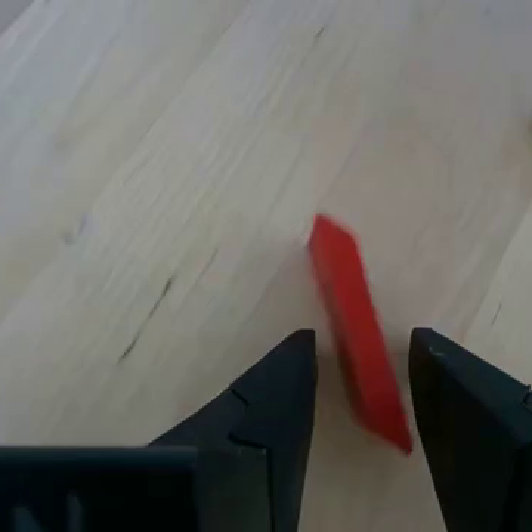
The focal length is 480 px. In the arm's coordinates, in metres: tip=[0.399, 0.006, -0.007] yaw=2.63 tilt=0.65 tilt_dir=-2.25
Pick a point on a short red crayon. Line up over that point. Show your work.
Short red crayon: at (356, 333)
Where the gripper would land: (362, 354)
Error right in the picture ≈ -0.004 m
Error up in the picture ≈ 0.003 m
Picture right, in the arm's axes = (cos(yaw), sin(yaw)) = (cos(2.63), sin(2.63)) = (-0.872, 0.490)
Picture up, in the arm's axes = (-sin(yaw), cos(yaw)) = (-0.490, -0.872)
Move = error right · picture right + error up · picture up = -0.004 · (-0.872, 0.490) + 0.003 · (-0.490, -0.872) = (0.002, -0.005) m
Goal = tip + move = (0.399, 0.006) + (0.002, -0.005) = (0.401, 0.001) m
Length of the move = √(0.002² + (-0.005)²) = 0.005 m
Already lined up (within 0.02 m)? 0.005 < 0.02, so yes
